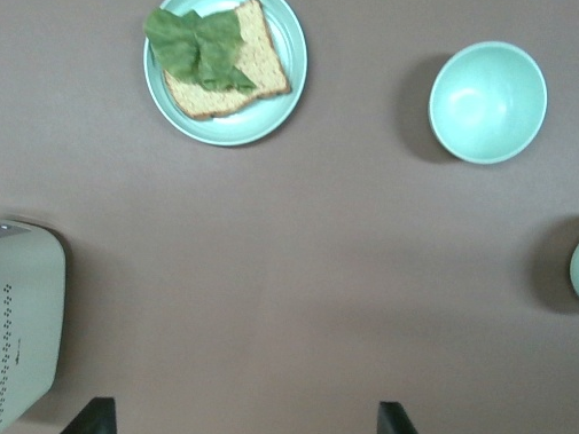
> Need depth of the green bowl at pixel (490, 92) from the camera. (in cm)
55.1 centimetres.
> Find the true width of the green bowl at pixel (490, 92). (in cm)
13.1 centimetres.
